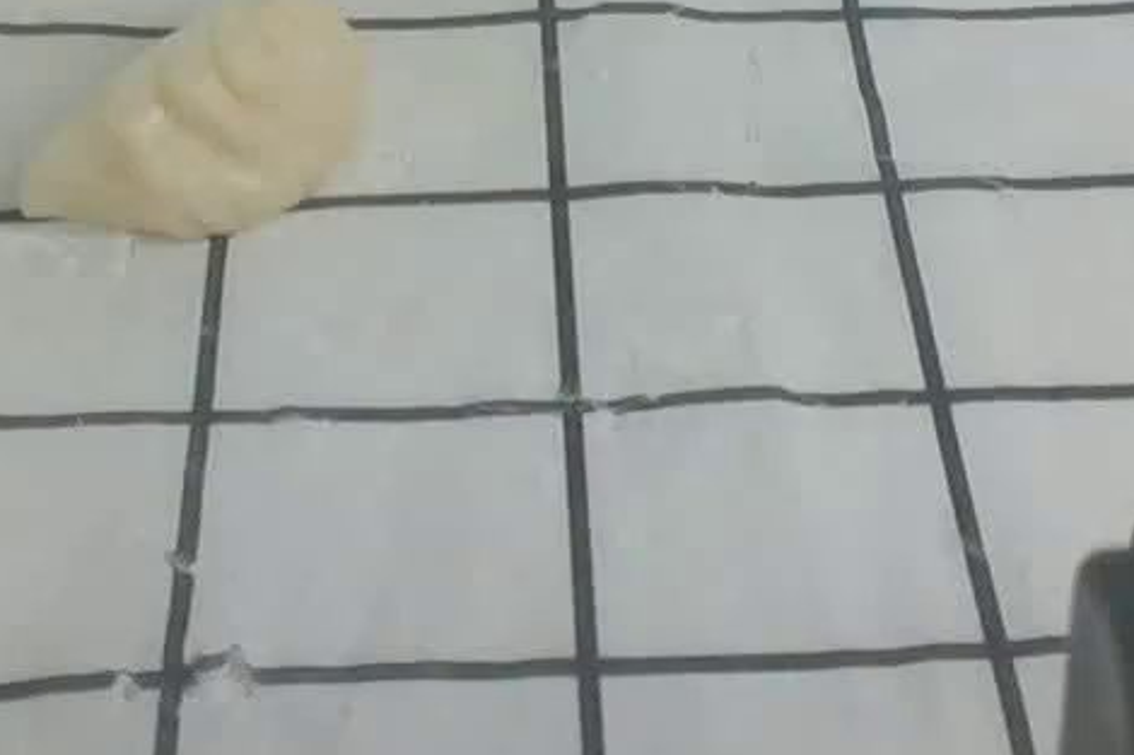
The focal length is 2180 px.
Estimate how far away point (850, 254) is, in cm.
29.5
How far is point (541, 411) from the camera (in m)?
0.277
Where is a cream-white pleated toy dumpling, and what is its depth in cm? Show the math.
Pixel: (218, 126)
Edge pixels: (96, 224), (350, 28)
Size in the image = sqrt((350 - 96)^2 + (224 - 28)^2) = 321 px
Real size: about 4.5 cm
Distance = focal length * real size / size in the image = 2180 * 4.5 / 321 = 30.6 cm
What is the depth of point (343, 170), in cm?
31.2
